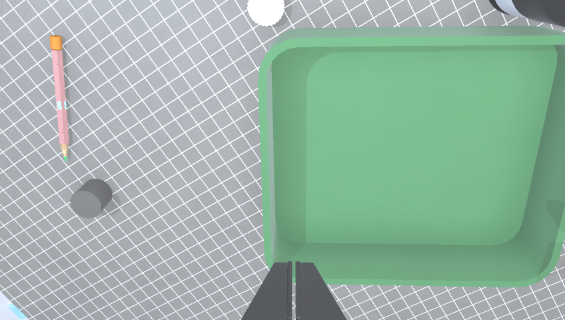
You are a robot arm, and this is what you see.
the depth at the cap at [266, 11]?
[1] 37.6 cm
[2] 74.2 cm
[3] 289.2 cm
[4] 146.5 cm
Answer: 1
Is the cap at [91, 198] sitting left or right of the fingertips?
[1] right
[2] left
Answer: 2
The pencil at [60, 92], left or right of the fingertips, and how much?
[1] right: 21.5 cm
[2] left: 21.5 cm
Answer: 2
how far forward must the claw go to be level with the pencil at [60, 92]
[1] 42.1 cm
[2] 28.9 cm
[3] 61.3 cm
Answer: 2
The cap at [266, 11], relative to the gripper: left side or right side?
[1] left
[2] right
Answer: 1
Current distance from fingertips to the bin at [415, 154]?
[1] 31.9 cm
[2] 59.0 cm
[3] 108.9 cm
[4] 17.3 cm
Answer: 1
